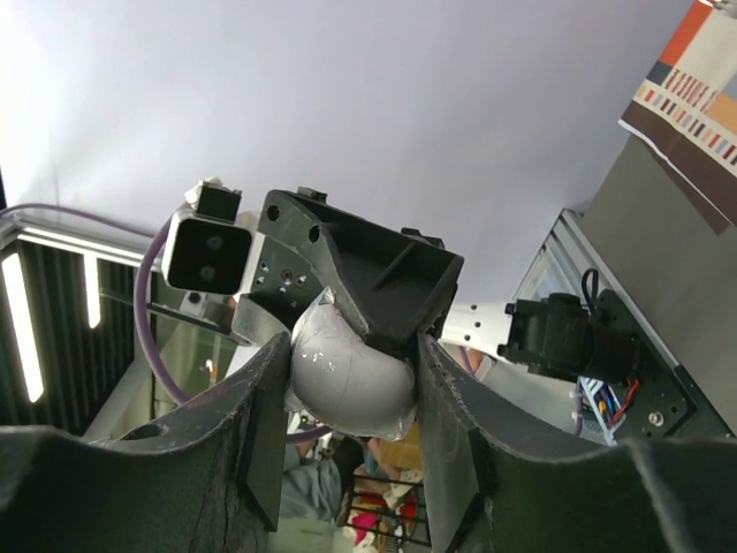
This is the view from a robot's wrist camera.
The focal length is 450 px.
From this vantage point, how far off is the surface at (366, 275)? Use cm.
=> 17.8 cm.
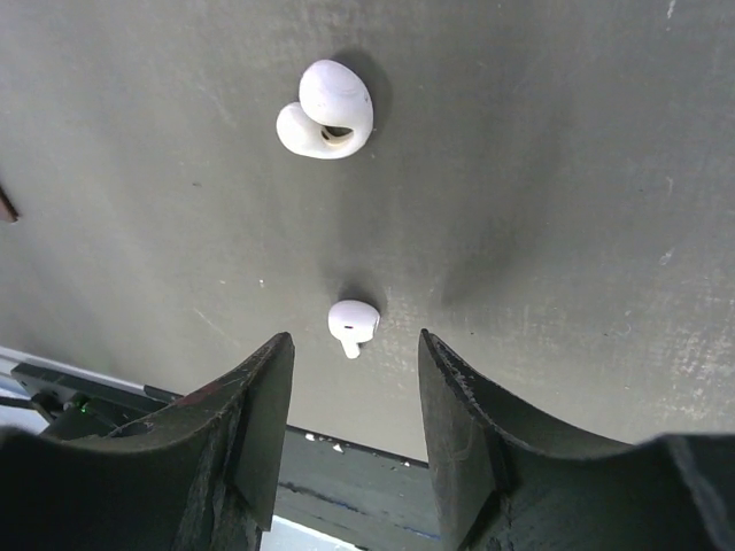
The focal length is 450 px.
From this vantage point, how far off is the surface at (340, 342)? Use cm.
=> 18.6 cm.
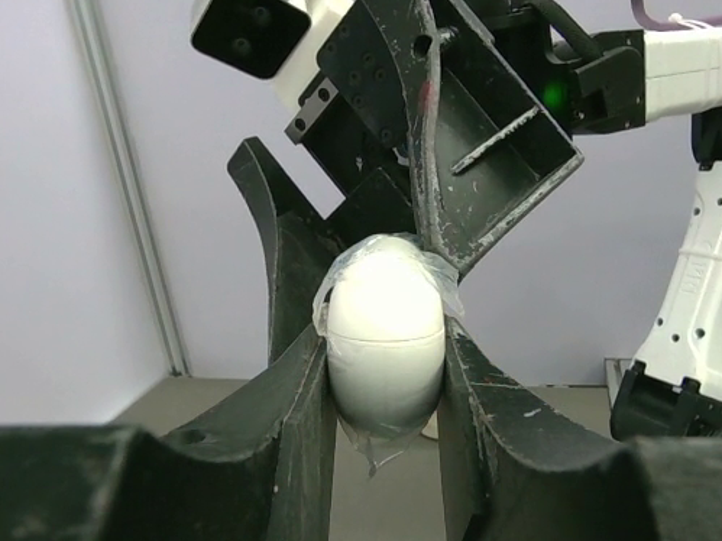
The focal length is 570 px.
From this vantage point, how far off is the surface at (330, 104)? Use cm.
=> 25.0 cm.
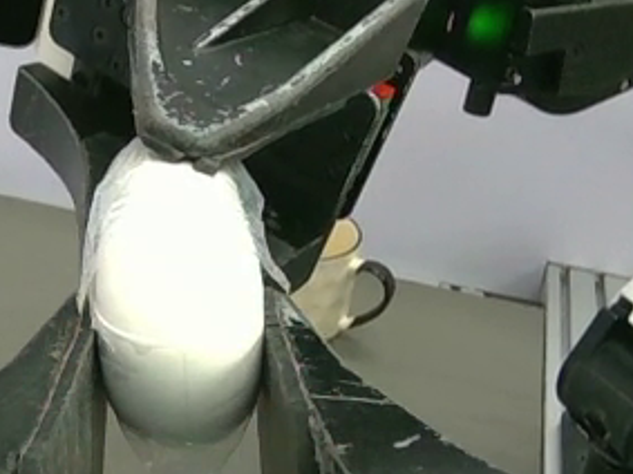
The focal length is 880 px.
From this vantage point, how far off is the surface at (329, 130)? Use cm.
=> 21.0 cm.
